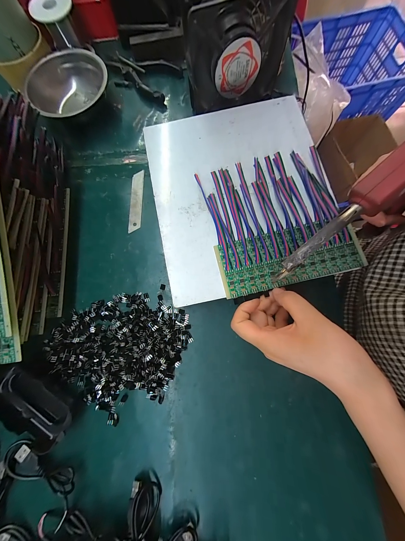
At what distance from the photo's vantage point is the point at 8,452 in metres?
0.210

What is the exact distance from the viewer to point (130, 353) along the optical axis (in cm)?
22.3

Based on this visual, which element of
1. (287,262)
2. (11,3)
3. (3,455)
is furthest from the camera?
(11,3)

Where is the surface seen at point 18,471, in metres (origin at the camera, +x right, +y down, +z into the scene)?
(-0.202, 0.221, 0.202)

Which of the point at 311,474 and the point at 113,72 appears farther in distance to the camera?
the point at 113,72

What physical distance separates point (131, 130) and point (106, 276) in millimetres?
245

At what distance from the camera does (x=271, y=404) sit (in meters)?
0.218

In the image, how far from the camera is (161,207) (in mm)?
235

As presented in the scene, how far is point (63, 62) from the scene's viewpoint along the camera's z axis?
0.962 feet

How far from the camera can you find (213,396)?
221 millimetres

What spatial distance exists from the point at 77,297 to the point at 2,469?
20.0cm

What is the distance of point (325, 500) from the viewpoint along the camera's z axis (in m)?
0.197

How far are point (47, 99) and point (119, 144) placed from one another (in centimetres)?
12.3

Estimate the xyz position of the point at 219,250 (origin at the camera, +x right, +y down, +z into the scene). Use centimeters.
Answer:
(2.0, -2.5, 22.1)

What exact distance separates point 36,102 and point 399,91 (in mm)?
1319

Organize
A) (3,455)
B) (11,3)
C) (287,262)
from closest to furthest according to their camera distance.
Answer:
(287,262) < (3,455) < (11,3)

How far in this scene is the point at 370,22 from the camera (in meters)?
0.868

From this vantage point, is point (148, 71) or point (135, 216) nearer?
point (135, 216)

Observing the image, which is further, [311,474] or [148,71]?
[148,71]

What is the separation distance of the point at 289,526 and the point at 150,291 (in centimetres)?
29.9

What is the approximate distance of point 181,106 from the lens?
30.7 centimetres

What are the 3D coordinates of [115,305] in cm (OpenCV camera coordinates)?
(-11.8, 4.7, 24.7)

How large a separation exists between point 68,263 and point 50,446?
0.215 m
